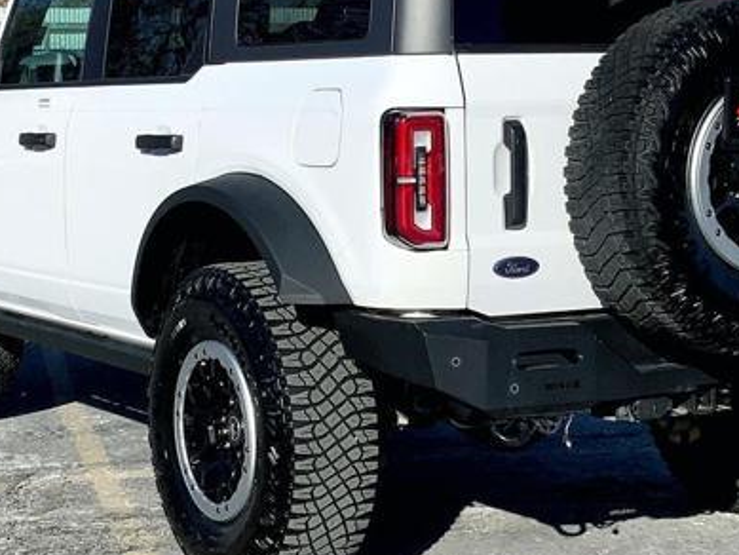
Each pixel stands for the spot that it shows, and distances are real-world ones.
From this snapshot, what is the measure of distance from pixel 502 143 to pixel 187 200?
3.44 feet

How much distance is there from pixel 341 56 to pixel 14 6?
2.44 m

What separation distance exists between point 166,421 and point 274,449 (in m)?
0.62

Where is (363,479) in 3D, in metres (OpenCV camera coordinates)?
(-0.02, 0.56, 4.65)

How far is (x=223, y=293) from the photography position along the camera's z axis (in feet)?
15.7

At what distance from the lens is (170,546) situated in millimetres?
5342

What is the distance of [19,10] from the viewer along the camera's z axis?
6509mm

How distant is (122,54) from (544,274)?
1.96 meters

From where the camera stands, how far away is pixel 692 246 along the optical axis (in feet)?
13.8

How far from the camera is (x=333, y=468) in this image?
4584 mm

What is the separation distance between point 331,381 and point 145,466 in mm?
2015

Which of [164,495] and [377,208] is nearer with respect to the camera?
[377,208]

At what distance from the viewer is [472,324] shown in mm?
4355

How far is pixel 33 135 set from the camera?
19.8 feet

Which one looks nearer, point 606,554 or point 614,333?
point 614,333

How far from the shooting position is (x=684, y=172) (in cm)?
424

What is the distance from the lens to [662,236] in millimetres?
4183

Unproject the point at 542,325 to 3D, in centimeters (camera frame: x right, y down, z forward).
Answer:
(45, 13, 438)

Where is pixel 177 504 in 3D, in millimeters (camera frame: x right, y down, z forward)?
(-577, 682, 5050)

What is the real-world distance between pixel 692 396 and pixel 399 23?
1.34 m

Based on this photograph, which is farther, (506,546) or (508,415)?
(506,546)
